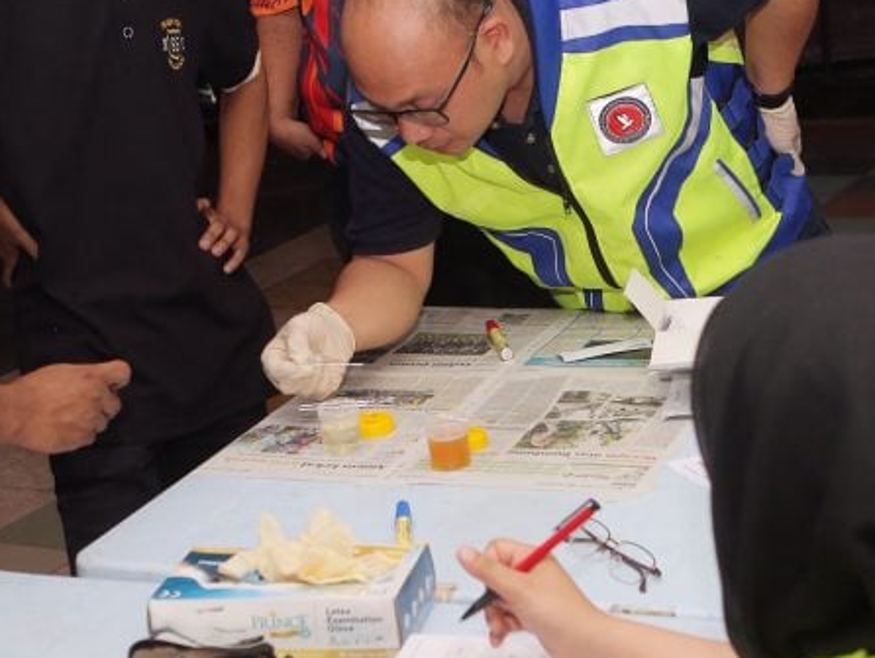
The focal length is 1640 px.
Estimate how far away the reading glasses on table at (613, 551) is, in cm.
164.1
